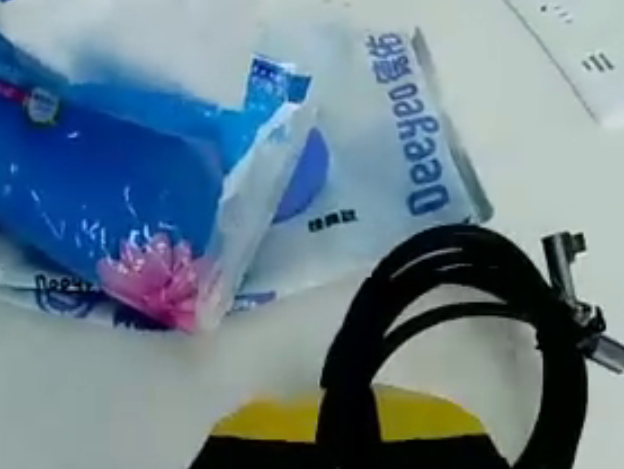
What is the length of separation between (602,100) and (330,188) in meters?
0.186

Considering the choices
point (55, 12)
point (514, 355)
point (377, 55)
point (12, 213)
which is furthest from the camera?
point (377, 55)

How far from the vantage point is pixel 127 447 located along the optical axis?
0.509 feet

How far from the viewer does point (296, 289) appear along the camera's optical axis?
174 mm

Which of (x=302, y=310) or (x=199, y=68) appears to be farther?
(x=302, y=310)

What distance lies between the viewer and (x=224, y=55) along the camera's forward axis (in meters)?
0.122

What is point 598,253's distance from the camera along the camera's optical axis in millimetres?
202

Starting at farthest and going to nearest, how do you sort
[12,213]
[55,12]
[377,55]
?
[377,55], [12,213], [55,12]

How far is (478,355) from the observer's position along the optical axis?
0.178m

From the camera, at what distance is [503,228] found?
0.663ft

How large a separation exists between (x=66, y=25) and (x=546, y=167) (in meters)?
0.217

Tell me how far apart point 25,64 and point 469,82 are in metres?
0.210

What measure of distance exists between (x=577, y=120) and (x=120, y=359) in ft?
0.841

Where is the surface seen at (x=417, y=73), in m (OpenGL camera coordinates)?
(0.049, 0.074, -0.208)

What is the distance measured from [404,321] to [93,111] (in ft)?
0.429

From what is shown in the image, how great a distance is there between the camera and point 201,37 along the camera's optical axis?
0.121 m

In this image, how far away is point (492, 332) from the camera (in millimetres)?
181

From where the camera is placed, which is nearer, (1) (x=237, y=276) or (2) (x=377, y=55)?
(1) (x=237, y=276)

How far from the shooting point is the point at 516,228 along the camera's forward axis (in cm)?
20.3

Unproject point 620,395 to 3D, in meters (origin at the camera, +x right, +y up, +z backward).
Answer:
(0.138, -0.078, -0.176)

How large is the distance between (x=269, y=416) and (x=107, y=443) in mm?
92

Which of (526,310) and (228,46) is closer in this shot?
(228,46)

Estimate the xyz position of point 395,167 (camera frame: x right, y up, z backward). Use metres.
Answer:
(0.034, 0.027, -0.189)
